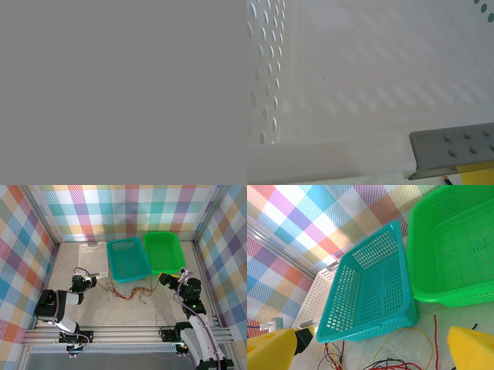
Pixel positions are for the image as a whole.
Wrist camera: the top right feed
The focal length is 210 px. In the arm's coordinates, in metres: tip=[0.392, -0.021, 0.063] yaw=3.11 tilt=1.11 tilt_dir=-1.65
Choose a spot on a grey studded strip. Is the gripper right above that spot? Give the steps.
Grey studded strip: at (469, 144)
Where the gripper would land: (356, 165)
Error right in the image ~ 0.031 m
Error up in the image ~ -0.005 m, ignoring height (the point only appears above the landing spot because of the viewpoint)
Image right, in the arm's axes = (cos(yaw), sin(yaw)) = (cos(3.11), sin(3.11)) = (-1.000, 0.032)
Image up, in the arm's axes = (-sin(yaw), cos(yaw)) = (-0.032, -1.000)
Move = error right * image right + error up * image up = 0.031 * (-1.000, 0.032) + (-0.005) * (-0.032, -1.000) = (-0.031, 0.006) m
Target = tip + move = (0.392, -0.021) + (-0.031, 0.006) = (0.361, -0.015) m
Length of the move = sqrt((-0.031)**2 + 0.006**2) = 0.032 m
Lined up (within 0.02 m)? 0.032 >= 0.02, so no
